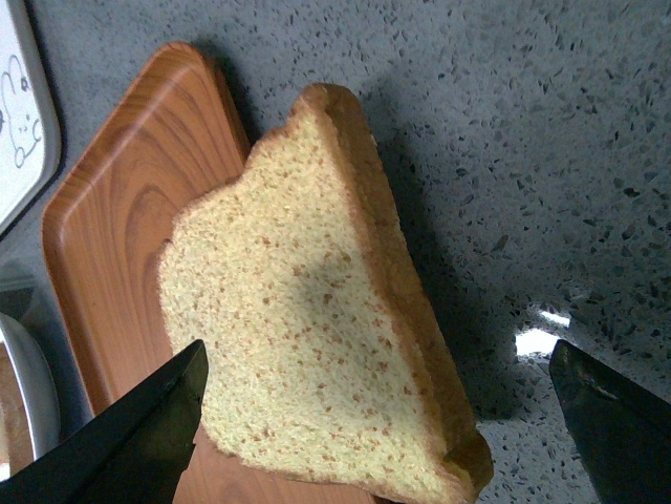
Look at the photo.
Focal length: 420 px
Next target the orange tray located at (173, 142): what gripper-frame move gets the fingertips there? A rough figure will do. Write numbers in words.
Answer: left by nine centimetres, up by two centimetres, forward by thirteen centimetres
